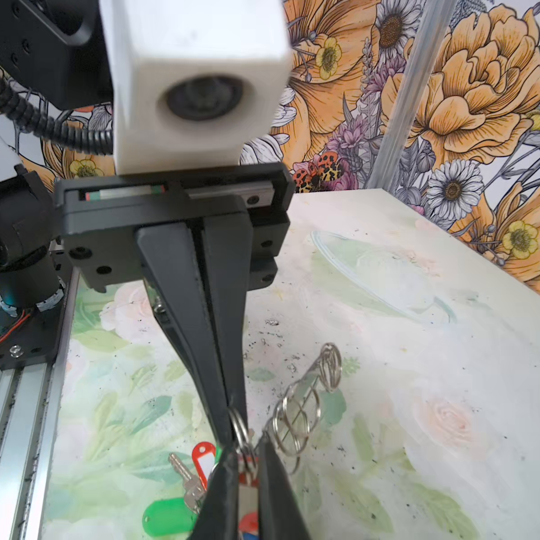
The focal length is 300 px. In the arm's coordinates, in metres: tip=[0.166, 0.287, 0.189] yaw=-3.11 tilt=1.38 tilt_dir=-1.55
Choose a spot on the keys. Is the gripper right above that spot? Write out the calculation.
Keys: pixel (203, 456)
Going straight down, the gripper lands at: (243, 459)
Offset right in the image ~ -0.022 m
Offset up in the image ~ 0.082 m
Image right, in the arm's axes = (cos(yaw), sin(yaw)) = (cos(-3.11), sin(-3.11)) = (-1.000, -0.032)
Image up, in the arm's axes = (-sin(yaw), cos(yaw)) = (0.032, -1.000)
Move = offset right * image right + offset up * image up = -0.022 * (-1.000, -0.032) + 0.082 * (0.032, -1.000) = (0.025, -0.081) m
Goal = tip + move = (0.166, 0.287) + (0.025, -0.081) = (0.191, 0.206) m
Distance to move = sqrt(0.025**2 + (-0.081)**2) = 0.085 m
Lined up (within 0.02 m)? 0.085 >= 0.02, so no
